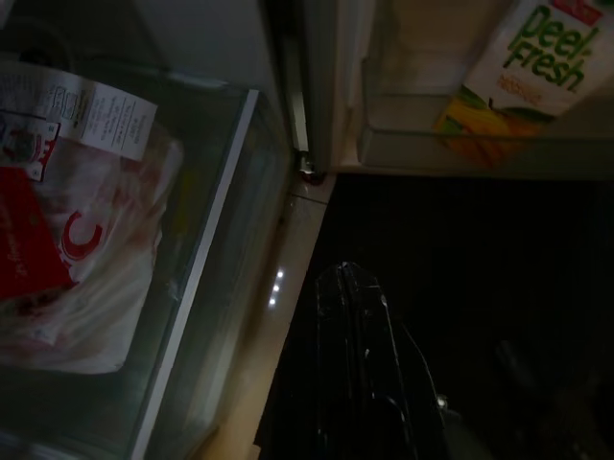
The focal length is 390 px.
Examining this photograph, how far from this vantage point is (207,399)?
0.683 meters

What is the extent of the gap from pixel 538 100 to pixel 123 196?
1.200 ft

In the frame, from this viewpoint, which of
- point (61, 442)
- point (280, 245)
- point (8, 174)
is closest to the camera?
point (8, 174)

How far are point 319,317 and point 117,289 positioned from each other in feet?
1.203

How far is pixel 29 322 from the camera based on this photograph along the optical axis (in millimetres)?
352

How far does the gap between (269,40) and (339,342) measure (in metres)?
0.361

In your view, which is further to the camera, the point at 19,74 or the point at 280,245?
the point at 280,245

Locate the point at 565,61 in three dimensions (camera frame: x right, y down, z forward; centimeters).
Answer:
(17.1, -11.1, 26.2)

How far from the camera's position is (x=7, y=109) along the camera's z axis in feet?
1.137

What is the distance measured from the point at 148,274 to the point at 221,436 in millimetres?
511

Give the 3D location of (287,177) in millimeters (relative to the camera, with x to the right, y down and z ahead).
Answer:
(-46, -95, 750)

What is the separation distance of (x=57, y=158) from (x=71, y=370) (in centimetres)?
21.3

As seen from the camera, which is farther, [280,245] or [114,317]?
[280,245]

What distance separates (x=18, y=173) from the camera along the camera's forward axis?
1.090 feet

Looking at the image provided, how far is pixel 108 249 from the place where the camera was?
0.369 m

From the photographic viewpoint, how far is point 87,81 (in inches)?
13.48

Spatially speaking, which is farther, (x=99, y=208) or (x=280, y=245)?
(x=280, y=245)

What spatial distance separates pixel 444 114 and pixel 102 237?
1.094ft

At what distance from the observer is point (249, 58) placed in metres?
0.401

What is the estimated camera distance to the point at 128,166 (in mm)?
368

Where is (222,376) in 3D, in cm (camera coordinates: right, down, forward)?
(-16.0, 26.6, 69.7)

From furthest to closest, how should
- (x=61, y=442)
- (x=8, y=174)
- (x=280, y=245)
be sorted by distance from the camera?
(x=280, y=245) > (x=61, y=442) > (x=8, y=174)

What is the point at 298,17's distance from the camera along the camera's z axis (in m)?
0.341
